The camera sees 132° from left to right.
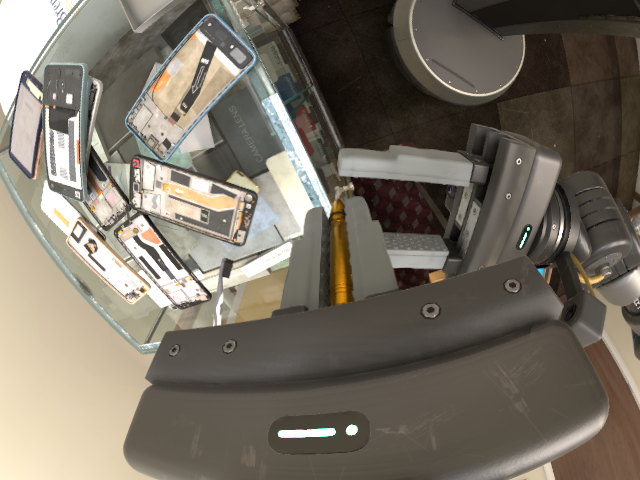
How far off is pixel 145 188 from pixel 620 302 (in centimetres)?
56.6

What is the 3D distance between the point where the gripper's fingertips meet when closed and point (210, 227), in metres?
0.21

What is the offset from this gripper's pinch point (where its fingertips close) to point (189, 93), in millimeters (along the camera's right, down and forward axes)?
(-137, -129, 70)

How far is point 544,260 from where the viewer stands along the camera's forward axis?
0.481ft

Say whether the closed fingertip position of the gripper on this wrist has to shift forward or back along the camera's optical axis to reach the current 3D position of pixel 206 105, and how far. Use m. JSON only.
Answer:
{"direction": "forward", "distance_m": 0.078}

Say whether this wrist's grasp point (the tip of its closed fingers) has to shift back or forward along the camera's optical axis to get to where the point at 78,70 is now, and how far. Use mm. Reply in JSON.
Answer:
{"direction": "forward", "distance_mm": 19}

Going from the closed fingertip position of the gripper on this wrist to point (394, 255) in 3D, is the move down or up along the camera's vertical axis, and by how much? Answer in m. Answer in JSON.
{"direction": "down", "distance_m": 0.022}

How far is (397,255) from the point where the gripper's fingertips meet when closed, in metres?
0.05

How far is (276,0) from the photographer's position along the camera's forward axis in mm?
541

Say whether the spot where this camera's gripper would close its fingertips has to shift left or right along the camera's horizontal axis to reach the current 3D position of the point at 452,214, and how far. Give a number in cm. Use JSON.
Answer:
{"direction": "right", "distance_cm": 8.4}

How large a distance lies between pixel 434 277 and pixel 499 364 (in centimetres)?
73.1

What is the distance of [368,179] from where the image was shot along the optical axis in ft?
4.14

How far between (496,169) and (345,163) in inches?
3.26

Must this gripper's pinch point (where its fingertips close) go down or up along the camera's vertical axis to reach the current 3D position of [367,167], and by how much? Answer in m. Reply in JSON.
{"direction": "up", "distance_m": 0.025}

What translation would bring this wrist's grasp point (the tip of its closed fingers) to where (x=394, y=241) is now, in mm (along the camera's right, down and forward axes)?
(37, 13, 21)

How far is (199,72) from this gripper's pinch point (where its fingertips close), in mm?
200

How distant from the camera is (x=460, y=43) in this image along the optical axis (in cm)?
69.2

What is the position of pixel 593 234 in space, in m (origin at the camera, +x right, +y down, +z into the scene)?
(0.199, -0.004, 0.132)

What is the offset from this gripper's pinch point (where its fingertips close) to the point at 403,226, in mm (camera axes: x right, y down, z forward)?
(424, -58, 1247)

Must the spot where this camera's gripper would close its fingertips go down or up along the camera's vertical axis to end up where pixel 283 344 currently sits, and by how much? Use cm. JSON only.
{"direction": "down", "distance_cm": 3.7}
